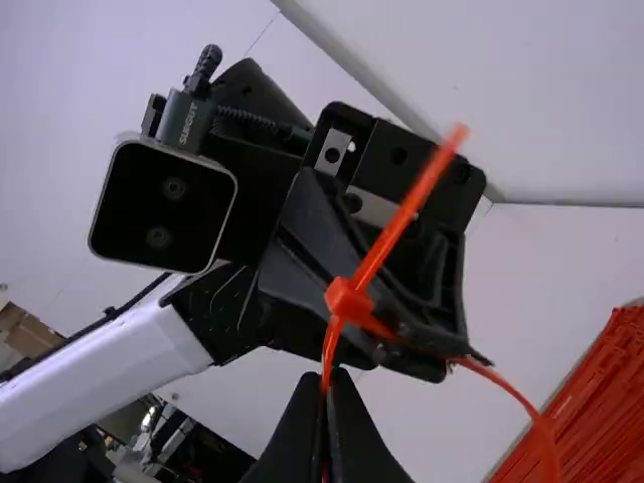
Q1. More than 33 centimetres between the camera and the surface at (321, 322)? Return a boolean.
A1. False

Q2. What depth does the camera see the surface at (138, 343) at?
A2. 25 centimetres

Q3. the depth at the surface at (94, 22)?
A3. 71 centimetres

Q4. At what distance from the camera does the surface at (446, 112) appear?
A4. 75 centimetres

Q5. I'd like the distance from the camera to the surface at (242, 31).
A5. 75 centimetres

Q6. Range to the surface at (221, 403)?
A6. 84 centimetres

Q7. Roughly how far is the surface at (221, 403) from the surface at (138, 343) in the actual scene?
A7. 66 centimetres

